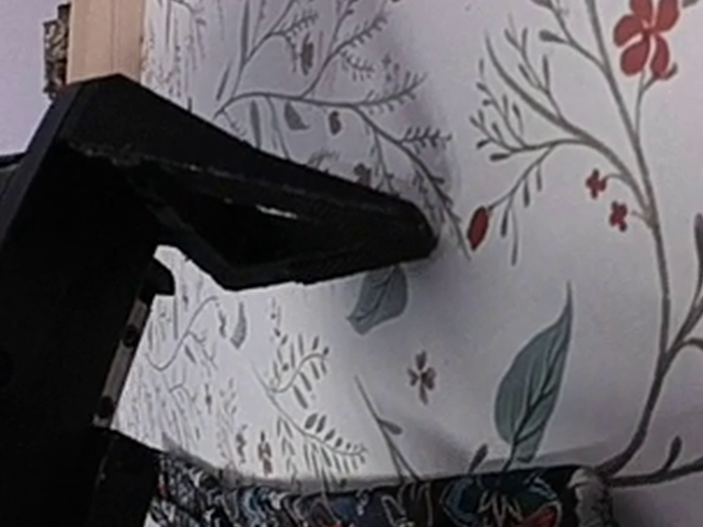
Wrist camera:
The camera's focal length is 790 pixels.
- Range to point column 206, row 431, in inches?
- Point column 206, row 431 sits about 14.6 in away.
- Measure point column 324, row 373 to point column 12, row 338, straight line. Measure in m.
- It comes to 0.090 m.
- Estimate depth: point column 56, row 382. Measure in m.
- About 0.167 m.
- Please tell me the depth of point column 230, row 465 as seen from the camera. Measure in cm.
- 33.2 cm from the camera.
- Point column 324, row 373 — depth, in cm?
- It's 21.5 cm away.
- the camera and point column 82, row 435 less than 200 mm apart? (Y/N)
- Y
